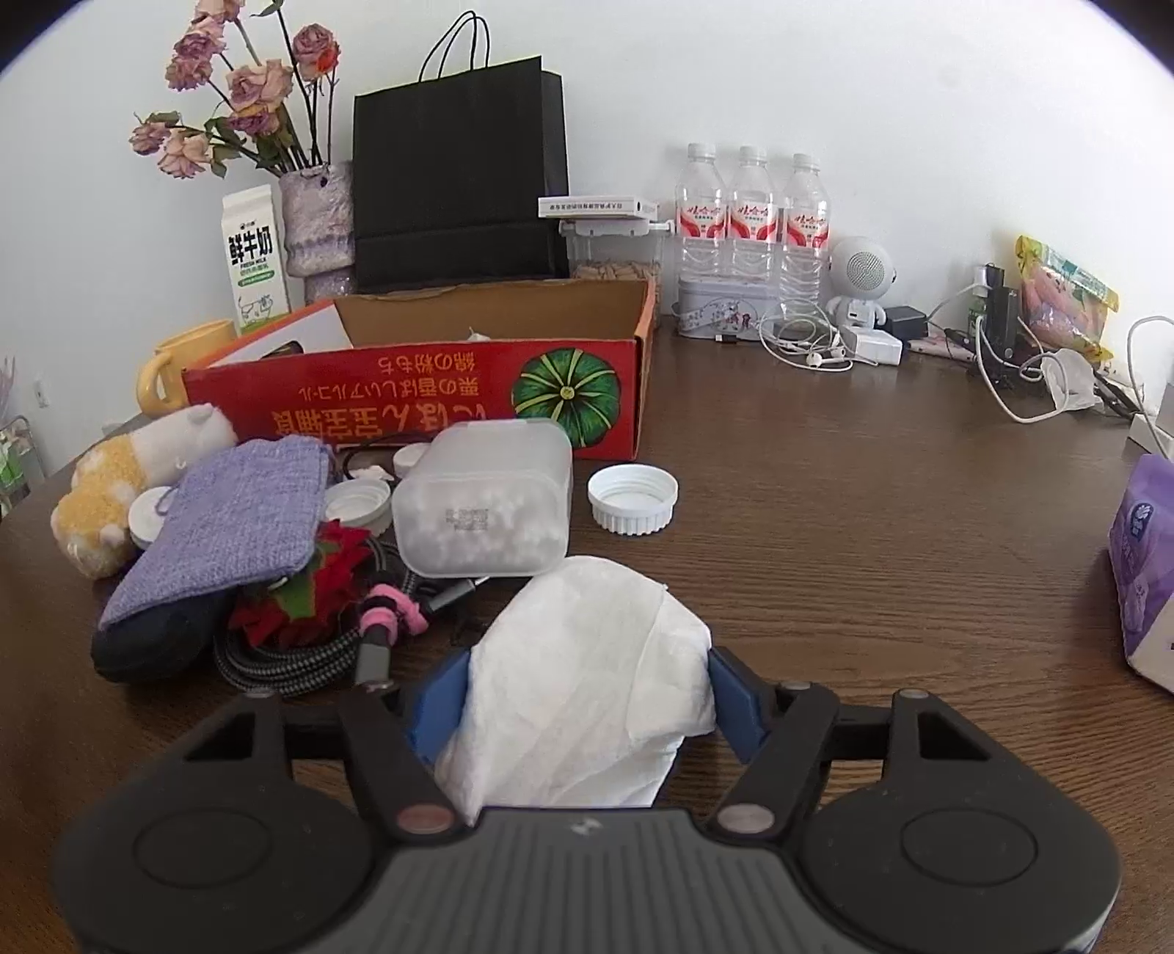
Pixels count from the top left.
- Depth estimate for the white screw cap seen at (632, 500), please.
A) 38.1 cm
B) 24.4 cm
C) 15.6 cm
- B
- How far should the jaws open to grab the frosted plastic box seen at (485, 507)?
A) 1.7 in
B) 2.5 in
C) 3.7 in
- B
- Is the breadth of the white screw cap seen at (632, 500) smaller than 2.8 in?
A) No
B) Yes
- B
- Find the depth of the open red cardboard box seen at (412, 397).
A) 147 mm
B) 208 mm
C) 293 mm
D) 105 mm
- C
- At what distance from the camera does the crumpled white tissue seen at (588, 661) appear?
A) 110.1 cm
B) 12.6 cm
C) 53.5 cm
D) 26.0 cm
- B
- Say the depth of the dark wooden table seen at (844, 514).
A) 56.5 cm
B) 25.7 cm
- B
